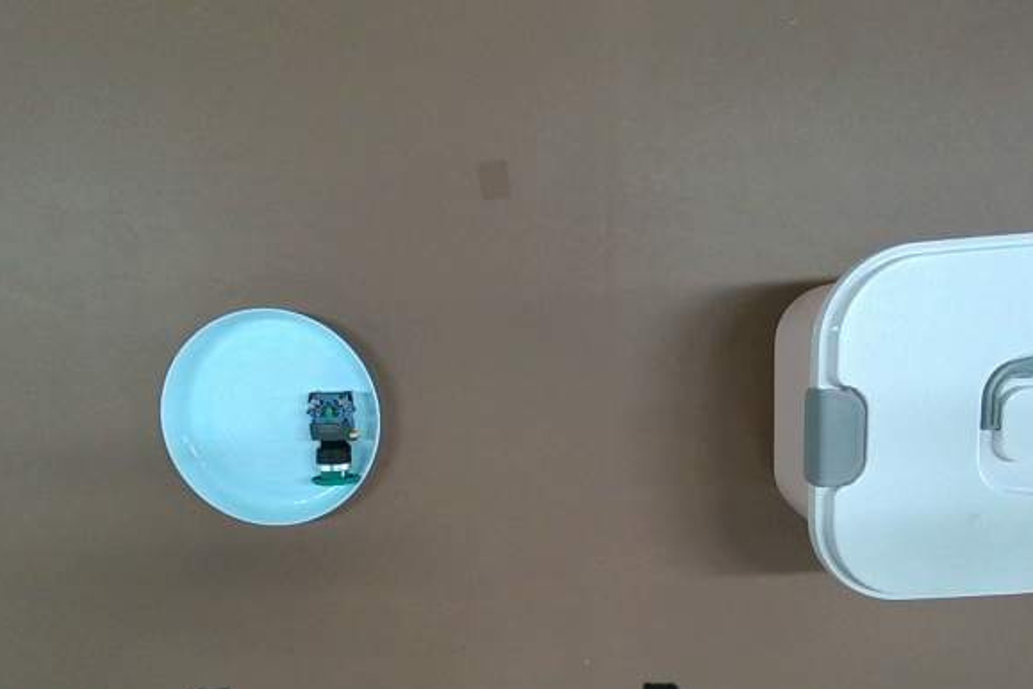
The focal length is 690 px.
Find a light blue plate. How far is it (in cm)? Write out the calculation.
Position in the image: (243, 375)
Endpoints: (270, 309), (270, 523)
Apparent size = 523 - 309 = 214 px
Real size ~ 18.3 cm
Depth = focal length * real size / apparent size = 690 * 18.3 / 214 = 59.0 cm
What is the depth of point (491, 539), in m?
0.62
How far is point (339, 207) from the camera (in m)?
0.57
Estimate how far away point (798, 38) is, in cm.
54.1
